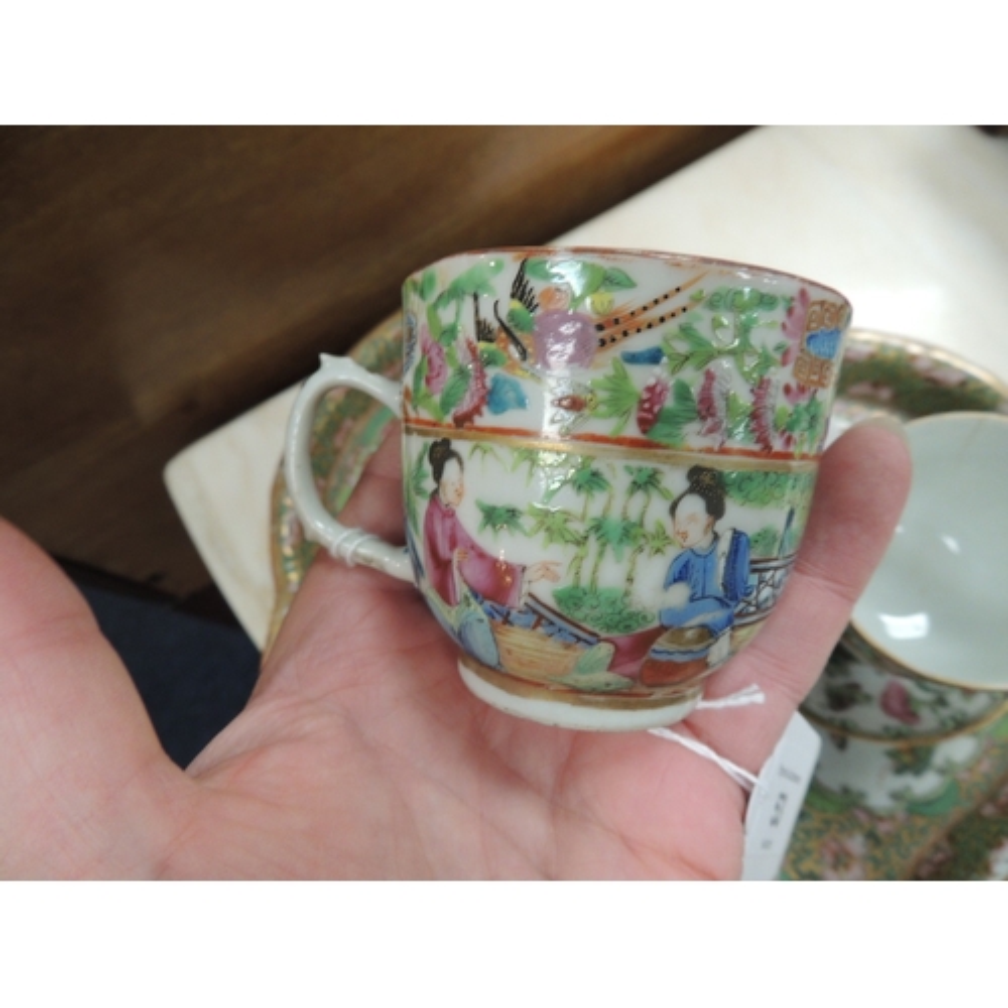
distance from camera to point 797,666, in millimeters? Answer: 290
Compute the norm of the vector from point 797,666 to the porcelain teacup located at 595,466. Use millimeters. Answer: 100
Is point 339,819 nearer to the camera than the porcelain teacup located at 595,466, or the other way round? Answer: porcelain teacup located at 595,466
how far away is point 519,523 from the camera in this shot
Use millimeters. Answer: 221
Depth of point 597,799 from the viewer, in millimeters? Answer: 275
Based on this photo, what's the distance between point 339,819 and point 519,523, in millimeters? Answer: 73
